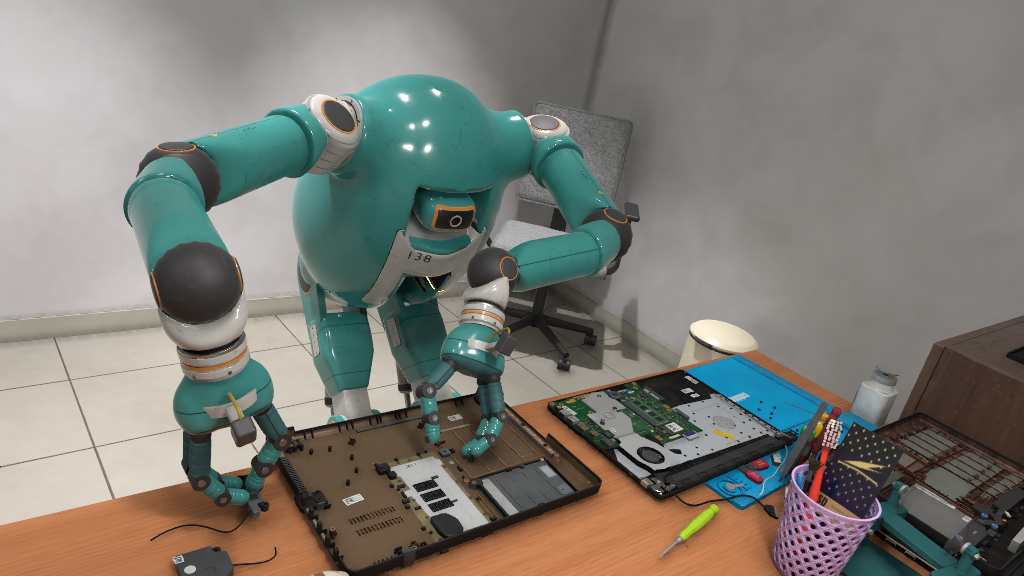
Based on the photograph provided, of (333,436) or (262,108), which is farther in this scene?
(262,108)

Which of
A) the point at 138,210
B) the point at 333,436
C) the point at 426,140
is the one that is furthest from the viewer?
the point at 426,140

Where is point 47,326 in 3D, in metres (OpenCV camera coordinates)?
(-1.543, 0.128, 2.282)

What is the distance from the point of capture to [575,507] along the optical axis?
2.746ft

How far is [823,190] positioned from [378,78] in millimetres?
1687

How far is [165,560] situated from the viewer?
2.128 feet

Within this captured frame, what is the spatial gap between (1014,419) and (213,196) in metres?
1.265

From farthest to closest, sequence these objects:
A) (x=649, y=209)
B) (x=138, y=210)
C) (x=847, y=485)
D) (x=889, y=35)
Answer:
(x=649, y=209)
(x=889, y=35)
(x=847, y=485)
(x=138, y=210)

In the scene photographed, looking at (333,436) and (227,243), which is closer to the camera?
(333,436)

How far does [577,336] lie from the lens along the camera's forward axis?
3144 mm

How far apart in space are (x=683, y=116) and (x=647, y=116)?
197mm

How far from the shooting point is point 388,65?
2.628 meters

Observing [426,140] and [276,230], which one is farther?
[276,230]

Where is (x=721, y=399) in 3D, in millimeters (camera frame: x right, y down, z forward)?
(353, 188, 1157)

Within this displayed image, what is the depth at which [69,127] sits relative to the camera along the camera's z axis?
2.099 meters

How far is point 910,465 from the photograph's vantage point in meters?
1.024

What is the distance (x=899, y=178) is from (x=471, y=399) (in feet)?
6.123

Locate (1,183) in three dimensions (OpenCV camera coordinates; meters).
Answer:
(-1.528, -0.313, 2.055)

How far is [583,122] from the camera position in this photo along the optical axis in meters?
2.900

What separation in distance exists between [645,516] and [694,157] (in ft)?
7.356

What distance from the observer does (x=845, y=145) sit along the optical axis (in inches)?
92.74

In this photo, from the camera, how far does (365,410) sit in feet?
4.668

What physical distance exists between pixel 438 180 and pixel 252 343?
1604 mm
